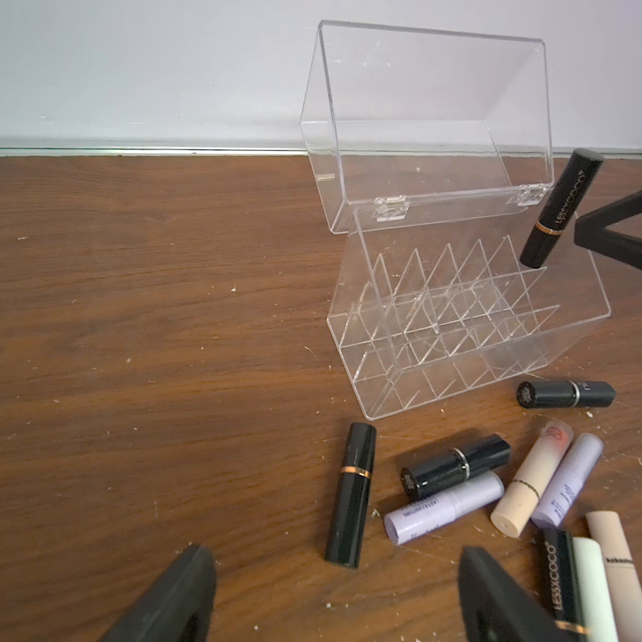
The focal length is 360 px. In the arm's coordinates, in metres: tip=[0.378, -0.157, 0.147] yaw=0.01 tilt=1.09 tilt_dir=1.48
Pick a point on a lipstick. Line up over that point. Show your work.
Lipstick: pixel (357, 462)
Spot straight below the gripper: (287, 586)
Offset right in the picture ~ 0.038 m
Offset up in the picture ~ 0.061 m
Picture right, in the arm's axes = (cos(yaw), sin(yaw)) = (cos(0.01), sin(0.01)) = (1.000, 0.010)
Picture up, in the arm's axes = (-sin(yaw), cos(yaw)) = (-0.010, 1.000)
Move = offset right * picture right + offset up * picture up = 0.038 * (1.000, 0.010) + 0.061 * (-0.010, 1.000) = (0.037, 0.061) m
Goal = tip + move = (0.378, -0.157) + (0.037, 0.061) = (0.415, -0.096) m
Distance to move = sqrt(0.037**2 + 0.061**2) = 0.071 m
Already lined up (within 0.02 m)? 0.071 >= 0.02, so no
